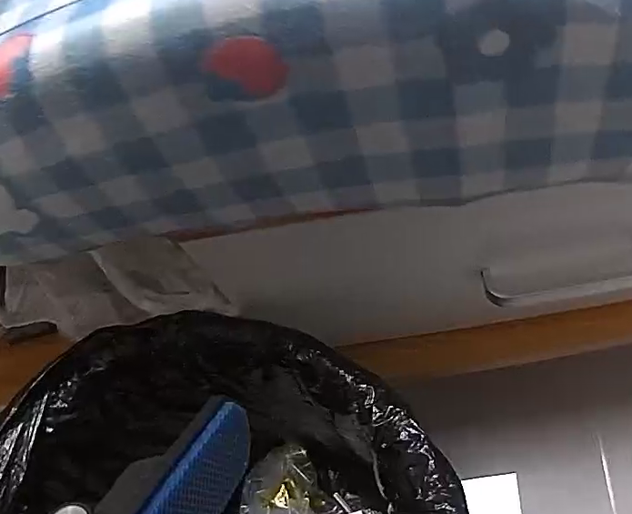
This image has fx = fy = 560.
measured distance the blue checked tablecloth at column 466, row 20 to the spot at column 354, row 380 - 19.5 cm.
camera depth of the spot at column 368, row 381 - 27.6 cm.
d(the spot at column 168, row 423, the spot at column 521, row 10) - 34.5 cm.
the blue checked tablecloth at column 466, row 20 observed depth - 12.4 cm.
the spot at column 322, row 476 vs the spot at column 521, row 10 depth delta - 38.0 cm.
farther from camera (the spot at column 560, row 477 vs the spot at column 168, row 423) - The spot at column 560, row 477.
range to the spot at column 354, row 380 - 27.8 cm.
